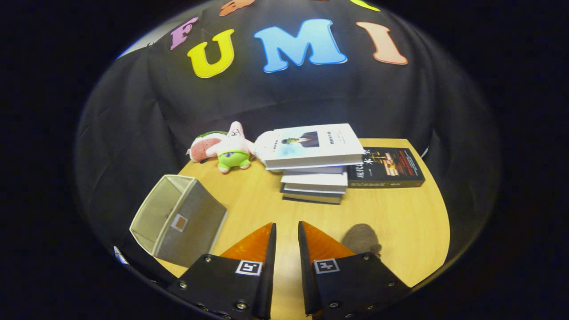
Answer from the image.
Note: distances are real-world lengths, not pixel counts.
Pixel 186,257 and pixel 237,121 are 72 cm apart.
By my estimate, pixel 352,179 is 38 cm from the camera.
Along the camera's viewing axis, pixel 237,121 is 70 cm out.
